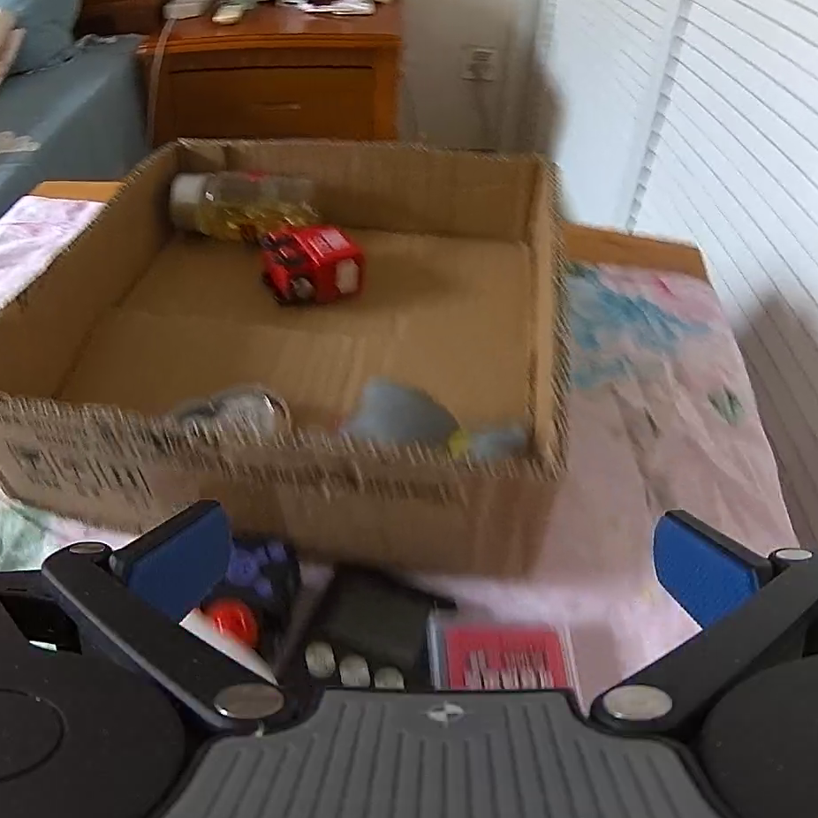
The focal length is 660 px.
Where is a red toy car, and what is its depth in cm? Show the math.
Location: (307, 265)
Edges: (262, 266), (363, 262)
Apparent span = sqrt((363 - 262)^2 + (266 - 262)^2) = 101 px
Actual span: about 5.9 cm
Distance = focal length * actual span / apparent span = 660 * 5.9 / 101 = 38.6 cm
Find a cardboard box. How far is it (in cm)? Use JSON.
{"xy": [146, 316], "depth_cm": 35.2}
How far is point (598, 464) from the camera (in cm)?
31.5
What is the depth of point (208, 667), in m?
0.062
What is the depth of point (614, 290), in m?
0.422
